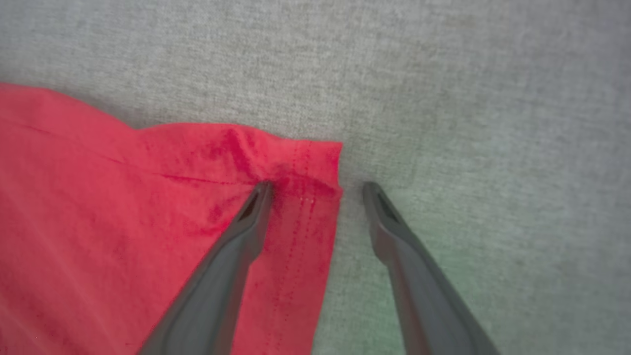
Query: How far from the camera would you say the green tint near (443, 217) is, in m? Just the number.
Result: 0.096
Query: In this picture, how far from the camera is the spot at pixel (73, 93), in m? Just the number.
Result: 0.107
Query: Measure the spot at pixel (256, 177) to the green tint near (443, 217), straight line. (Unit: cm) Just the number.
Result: 7.8
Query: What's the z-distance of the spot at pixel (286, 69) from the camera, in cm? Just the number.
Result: 9.5
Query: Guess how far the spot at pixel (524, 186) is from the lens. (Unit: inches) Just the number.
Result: 3.6
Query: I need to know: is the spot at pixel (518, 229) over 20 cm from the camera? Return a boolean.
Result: false
